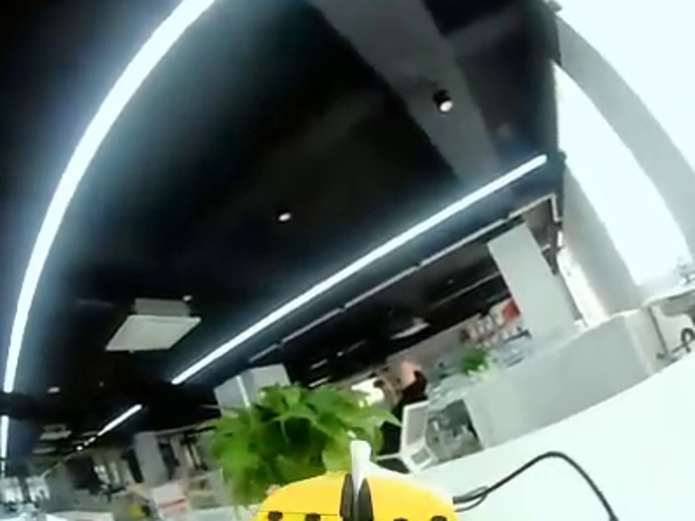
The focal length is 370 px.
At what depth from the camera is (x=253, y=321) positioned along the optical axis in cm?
455.0

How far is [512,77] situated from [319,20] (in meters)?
1.661

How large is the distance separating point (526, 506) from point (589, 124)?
3.096 m

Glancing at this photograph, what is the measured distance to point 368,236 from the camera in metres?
3.913

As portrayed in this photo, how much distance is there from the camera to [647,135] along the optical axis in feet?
5.283

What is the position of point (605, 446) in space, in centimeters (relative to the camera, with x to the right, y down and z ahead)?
(37.8, 26.6, 39.4)

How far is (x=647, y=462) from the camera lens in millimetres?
274

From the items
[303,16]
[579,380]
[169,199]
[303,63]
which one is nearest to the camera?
[579,380]

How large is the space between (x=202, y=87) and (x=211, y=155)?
56.1cm

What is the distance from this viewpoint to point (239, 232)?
3156 mm

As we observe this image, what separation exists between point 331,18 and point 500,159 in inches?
93.85

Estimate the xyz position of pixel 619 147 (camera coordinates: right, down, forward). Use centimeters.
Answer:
(196.9, -90.7, 210.1)

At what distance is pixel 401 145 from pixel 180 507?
9.271ft

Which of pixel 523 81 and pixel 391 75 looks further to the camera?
pixel 523 81

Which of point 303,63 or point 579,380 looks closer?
point 579,380

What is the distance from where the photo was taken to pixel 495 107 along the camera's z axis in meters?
2.775

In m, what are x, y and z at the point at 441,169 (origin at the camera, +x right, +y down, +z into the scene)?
(0.872, -0.868, 3.343)

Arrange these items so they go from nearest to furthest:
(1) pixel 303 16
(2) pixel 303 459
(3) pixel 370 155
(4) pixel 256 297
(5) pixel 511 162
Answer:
1. (2) pixel 303 459
2. (1) pixel 303 16
3. (3) pixel 370 155
4. (5) pixel 511 162
5. (4) pixel 256 297

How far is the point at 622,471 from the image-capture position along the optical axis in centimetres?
29.6

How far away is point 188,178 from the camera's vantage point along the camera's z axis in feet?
8.065

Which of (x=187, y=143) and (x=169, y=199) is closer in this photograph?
(x=187, y=143)

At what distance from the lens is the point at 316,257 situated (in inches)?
153.51

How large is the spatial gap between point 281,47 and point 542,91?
7.490ft
